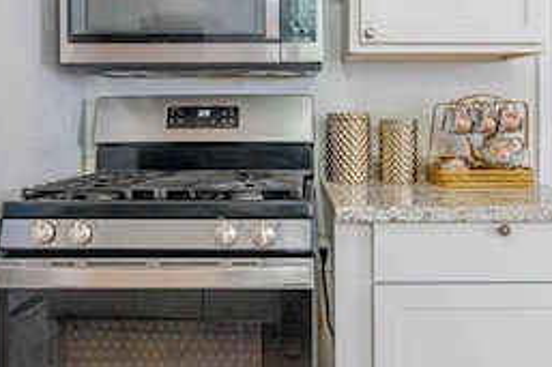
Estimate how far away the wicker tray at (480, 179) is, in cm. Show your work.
Opposite edges: (425, 177), (535, 178)
Actual span ≈ 31.5 cm
Apparent span = √((535 - 425)² + (178 - 177)²) = 110 px
Focal length ≈ 770 px
Depth = focal length · actual span / apparent span = 770 · 31.5 / 110 = 220.5 cm
